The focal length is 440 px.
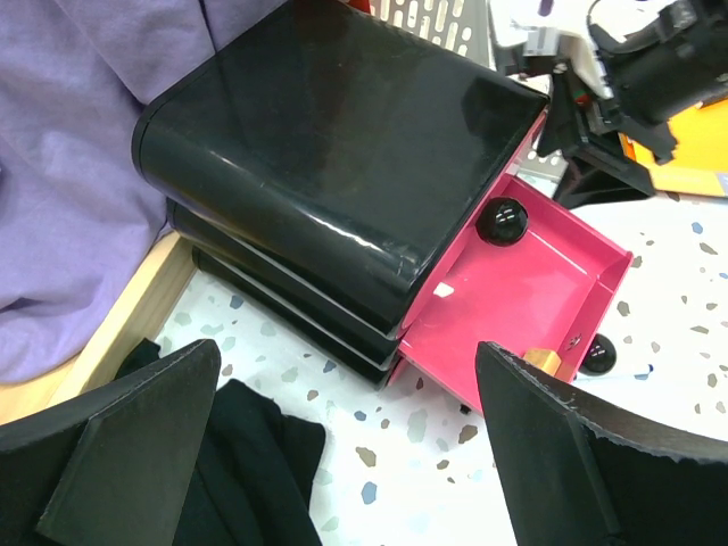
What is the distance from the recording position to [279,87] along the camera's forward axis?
0.267m

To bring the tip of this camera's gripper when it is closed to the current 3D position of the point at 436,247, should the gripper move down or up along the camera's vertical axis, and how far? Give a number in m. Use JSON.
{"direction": "up", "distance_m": 0.039}

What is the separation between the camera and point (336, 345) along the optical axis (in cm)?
33.2

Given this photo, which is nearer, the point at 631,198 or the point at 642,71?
the point at 642,71

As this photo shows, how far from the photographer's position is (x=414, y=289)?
216mm

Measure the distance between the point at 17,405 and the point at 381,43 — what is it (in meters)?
0.382

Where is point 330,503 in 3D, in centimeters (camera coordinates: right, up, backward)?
(-3.0, -16.7, -32.5)

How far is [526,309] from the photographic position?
0.332 metres

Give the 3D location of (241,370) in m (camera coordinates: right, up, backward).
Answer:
(-0.108, -0.078, -0.369)

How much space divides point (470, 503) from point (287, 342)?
0.192 m

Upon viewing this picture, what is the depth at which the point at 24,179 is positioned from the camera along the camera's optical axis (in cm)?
33.3

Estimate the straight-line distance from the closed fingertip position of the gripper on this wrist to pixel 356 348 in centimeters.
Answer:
14.6

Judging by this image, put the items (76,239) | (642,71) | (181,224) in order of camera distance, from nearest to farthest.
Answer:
1. (642,71)
2. (181,224)
3. (76,239)

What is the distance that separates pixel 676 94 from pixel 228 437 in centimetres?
34.5

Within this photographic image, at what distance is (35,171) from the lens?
0.323 meters

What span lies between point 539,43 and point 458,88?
5.4 cm

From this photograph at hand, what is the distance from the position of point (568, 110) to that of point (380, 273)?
0.158 metres

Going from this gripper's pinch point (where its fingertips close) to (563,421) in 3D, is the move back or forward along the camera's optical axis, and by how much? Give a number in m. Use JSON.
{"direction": "back", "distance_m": 0.065}

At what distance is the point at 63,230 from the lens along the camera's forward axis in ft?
1.162

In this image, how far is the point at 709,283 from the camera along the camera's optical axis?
427 millimetres

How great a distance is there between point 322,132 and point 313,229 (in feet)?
0.204

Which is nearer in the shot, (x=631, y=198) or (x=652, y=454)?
(x=652, y=454)

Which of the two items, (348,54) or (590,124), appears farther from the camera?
(348,54)

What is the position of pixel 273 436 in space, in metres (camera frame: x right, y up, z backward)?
(-0.065, -0.105, -0.292)

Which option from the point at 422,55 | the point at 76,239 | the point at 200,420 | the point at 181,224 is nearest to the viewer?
the point at 200,420

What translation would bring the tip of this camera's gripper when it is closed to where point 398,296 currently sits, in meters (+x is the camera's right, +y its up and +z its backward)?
(0.022, 0.015, -0.070)

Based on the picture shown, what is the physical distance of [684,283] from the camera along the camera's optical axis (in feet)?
1.398
